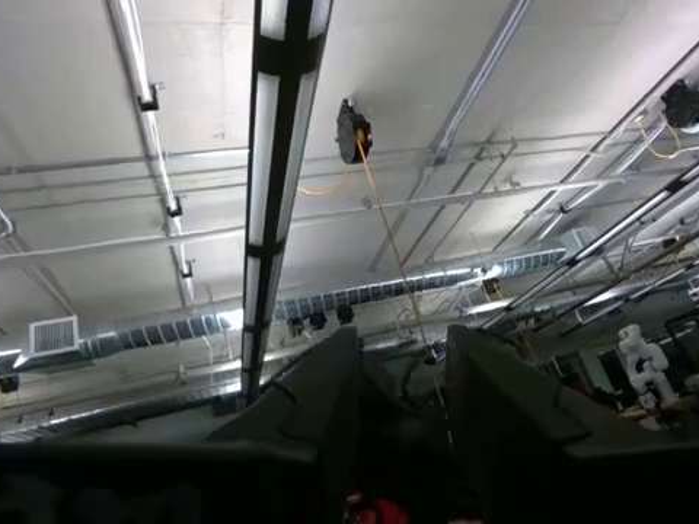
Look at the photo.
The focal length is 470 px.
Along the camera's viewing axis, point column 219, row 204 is 3.33 metres out.
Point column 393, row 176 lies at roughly 3.62 metres from the camera.
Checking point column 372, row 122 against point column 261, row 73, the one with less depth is point column 261, row 73.
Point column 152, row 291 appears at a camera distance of 4.14 metres.
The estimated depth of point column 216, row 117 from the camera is 2.62 metres.
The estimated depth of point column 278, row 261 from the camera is 2.56 metres.
